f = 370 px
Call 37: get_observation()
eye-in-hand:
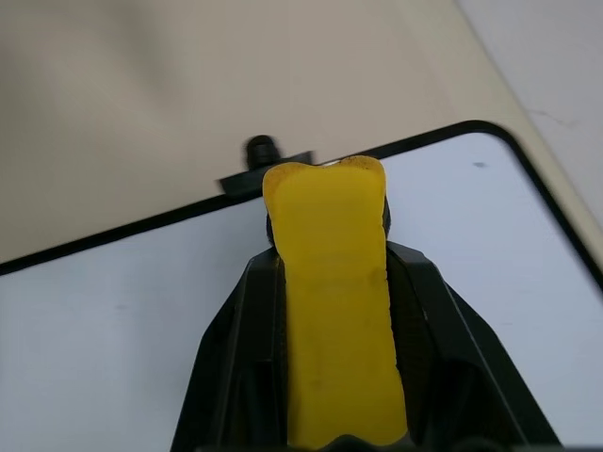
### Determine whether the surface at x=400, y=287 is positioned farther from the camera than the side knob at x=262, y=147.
No.

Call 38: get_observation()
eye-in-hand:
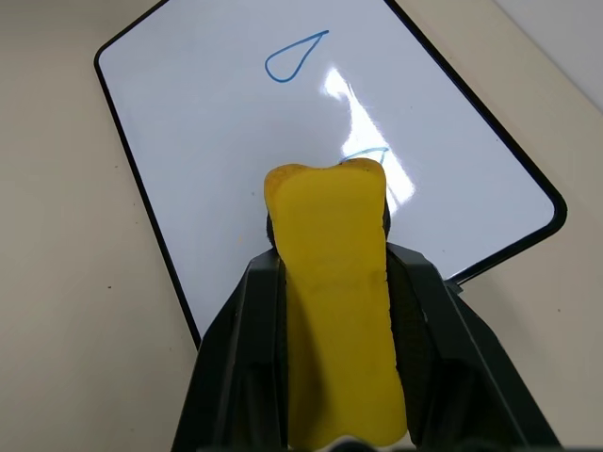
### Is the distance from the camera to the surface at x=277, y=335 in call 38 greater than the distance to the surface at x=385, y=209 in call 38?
No.

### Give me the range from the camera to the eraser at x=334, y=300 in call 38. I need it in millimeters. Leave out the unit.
82

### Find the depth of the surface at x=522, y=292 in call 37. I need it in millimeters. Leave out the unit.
97

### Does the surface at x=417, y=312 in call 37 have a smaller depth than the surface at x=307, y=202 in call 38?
Yes.

